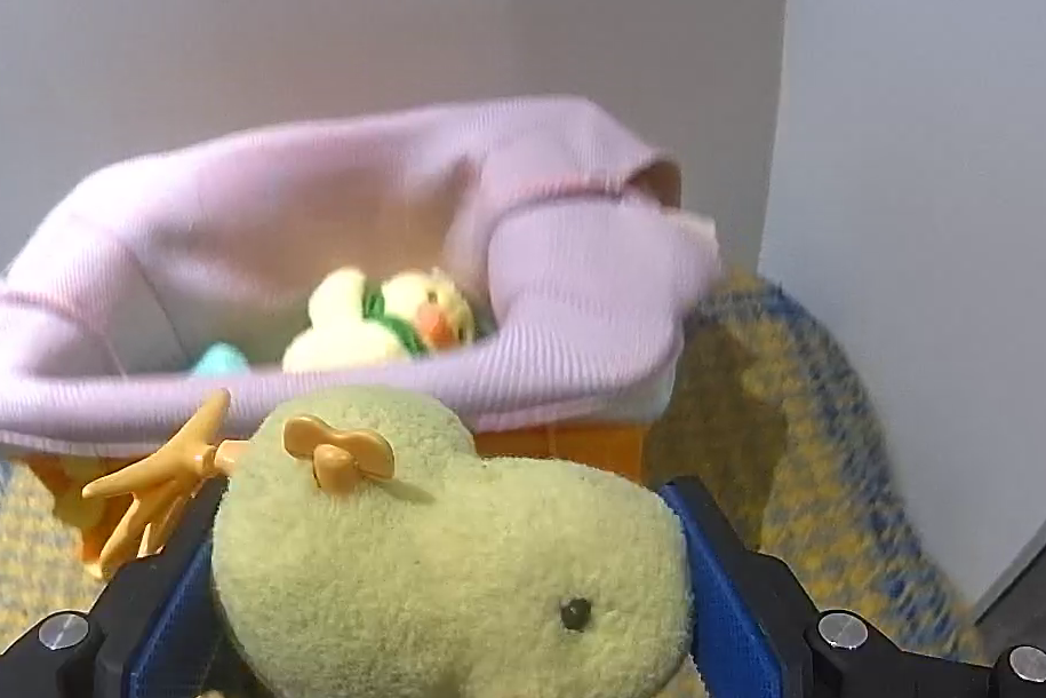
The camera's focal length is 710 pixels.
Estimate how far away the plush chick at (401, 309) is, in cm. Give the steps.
True size ≈ 8.4 cm
Edge pixels: (310, 322), (468, 301)
Size in the image = sqrt((468 - 310)^2 + (322 - 301)^2) = 159 px
Depth = focal length * true size / size in the image = 710 * 8.4 / 159 = 37.5 cm
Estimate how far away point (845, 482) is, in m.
0.305
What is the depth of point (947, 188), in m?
0.266
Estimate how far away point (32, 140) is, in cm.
46.2
